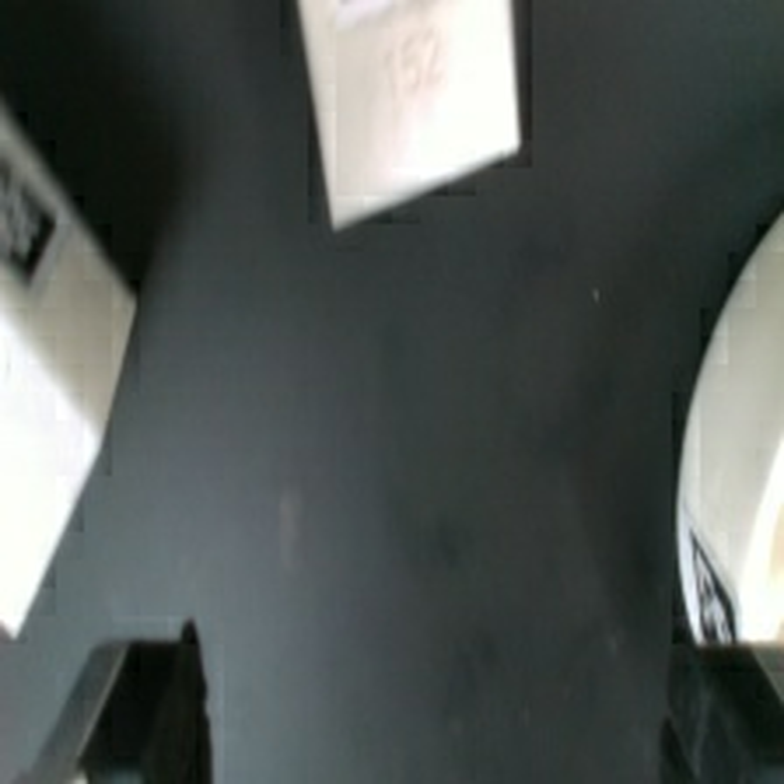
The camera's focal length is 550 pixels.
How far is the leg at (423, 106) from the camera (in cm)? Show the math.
True span ≈ 3.7 cm
Edge pixels: (318, 115), (520, 98)
Span in pixels = √((520 − 318)² + (115 − 98)²) = 203 px
Depth = focal length × true span / span in pixels = 550 × 3.7 / 203 = 10.0 cm
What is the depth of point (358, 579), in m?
0.157
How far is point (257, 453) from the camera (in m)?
0.150
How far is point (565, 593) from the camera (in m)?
0.158
